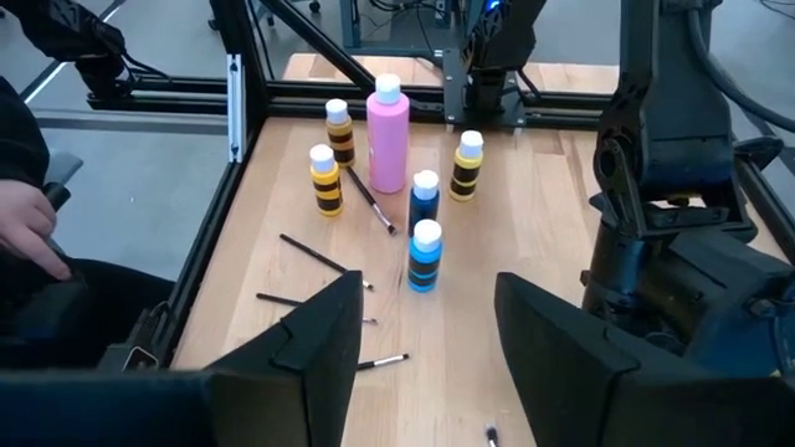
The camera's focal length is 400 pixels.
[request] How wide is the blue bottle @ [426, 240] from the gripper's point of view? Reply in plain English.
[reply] It measures about 3.1 centimetres.
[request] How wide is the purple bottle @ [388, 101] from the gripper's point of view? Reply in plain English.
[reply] Just about 4.7 centimetres.
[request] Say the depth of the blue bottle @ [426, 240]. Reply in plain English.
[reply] Approximately 39.7 centimetres.
